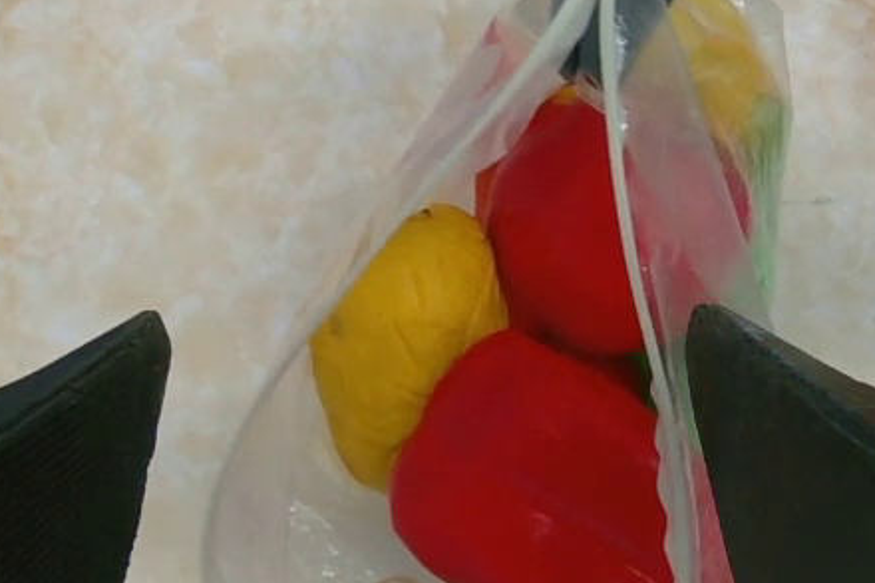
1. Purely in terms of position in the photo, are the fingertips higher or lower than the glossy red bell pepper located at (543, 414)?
The fingertips are higher in the photo.
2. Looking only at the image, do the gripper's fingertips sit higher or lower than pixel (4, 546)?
In the image, the gripper's fingertips appear higher than pixel (4, 546).
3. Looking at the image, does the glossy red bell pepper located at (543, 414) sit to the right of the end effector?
yep
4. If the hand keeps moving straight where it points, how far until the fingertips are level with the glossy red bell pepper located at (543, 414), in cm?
1.8 cm more.
